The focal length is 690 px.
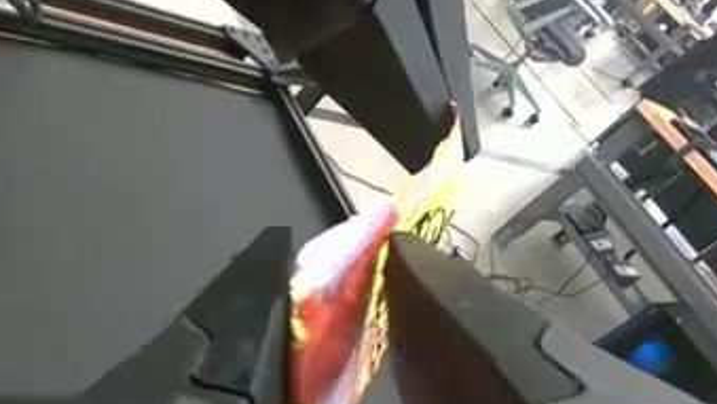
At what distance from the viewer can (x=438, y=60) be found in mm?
137

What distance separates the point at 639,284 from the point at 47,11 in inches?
107.52

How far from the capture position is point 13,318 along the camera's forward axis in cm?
37.5

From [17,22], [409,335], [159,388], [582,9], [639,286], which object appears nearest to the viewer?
[159,388]

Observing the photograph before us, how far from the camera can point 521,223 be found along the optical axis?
9.703 ft

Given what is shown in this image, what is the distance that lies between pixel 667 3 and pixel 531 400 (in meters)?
5.007

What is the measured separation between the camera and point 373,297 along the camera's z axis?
10.6 cm

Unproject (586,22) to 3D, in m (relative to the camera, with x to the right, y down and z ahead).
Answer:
(1.422, -1.140, 4.419)

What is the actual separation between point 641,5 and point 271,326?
498.4cm

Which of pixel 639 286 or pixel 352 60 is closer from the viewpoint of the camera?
pixel 352 60

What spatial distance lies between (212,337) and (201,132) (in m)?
0.558

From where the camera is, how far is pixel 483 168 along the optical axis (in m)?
3.430

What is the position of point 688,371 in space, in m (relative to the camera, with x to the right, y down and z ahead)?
(0.998, 0.511, 2.287)

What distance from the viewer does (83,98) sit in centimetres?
52.7

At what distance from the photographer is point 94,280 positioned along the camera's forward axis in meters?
0.429

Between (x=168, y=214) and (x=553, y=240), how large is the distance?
2936mm

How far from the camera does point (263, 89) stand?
2.386ft

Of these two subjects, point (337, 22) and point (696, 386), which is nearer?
point (337, 22)

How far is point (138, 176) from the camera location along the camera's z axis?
1.688ft

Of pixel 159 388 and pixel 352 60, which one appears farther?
pixel 352 60

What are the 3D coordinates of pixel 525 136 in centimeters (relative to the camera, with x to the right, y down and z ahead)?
(95.7, -39.2, 412.8)

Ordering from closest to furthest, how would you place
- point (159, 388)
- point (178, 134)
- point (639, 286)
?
point (159, 388) → point (178, 134) → point (639, 286)

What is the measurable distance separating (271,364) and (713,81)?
10.463ft
